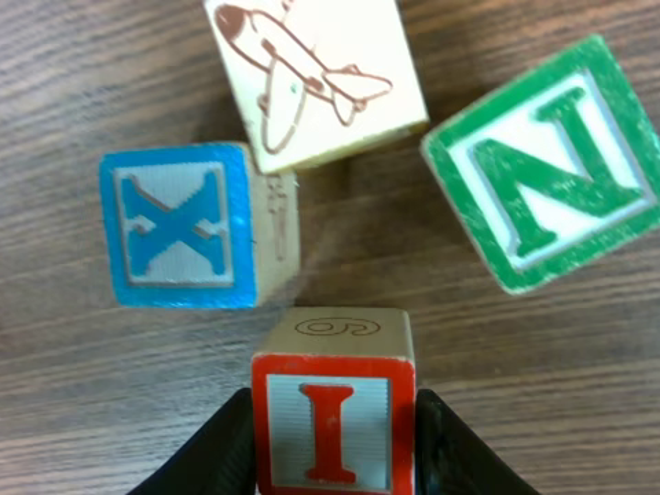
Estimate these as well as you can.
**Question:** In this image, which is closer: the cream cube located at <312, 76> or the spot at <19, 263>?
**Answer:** The cream cube located at <312, 76>.

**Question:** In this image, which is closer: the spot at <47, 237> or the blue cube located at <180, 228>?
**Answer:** The blue cube located at <180, 228>.

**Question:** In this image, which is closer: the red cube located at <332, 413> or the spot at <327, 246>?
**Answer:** The red cube located at <332, 413>.

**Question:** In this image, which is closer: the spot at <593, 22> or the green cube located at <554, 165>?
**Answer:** The green cube located at <554, 165>.

